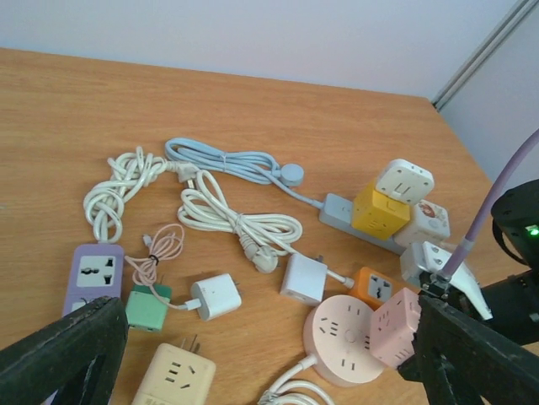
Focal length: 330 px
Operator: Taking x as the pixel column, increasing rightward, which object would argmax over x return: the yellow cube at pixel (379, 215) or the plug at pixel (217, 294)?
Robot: the yellow cube
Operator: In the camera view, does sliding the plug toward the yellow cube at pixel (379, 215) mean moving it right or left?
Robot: right
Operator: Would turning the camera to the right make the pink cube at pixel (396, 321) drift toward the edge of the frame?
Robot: no
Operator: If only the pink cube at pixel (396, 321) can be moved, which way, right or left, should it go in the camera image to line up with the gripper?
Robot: left
